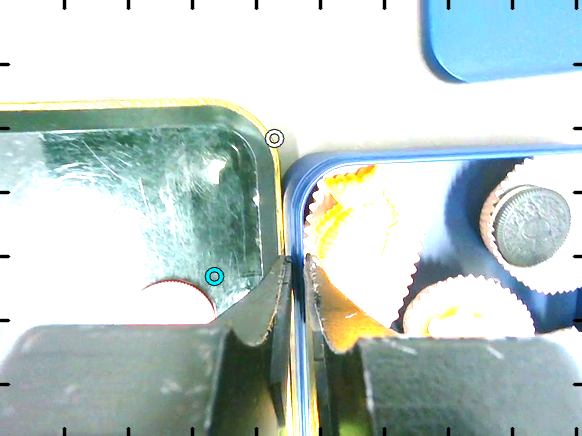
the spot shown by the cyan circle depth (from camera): 18 centimetres
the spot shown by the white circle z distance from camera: 18 centimetres
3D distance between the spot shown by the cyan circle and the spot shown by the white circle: 8 centimetres
